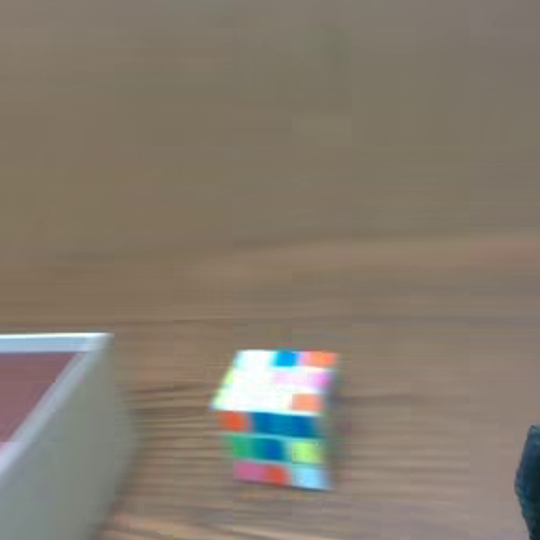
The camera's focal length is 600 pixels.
I'm about to grab the cube located at <272, 402>. How wide is it? (Unit: inches) Answer: 2.5 inches
distance camera the cube located at <272, 402>
(Unit: inches) Answer: 13.1 inches
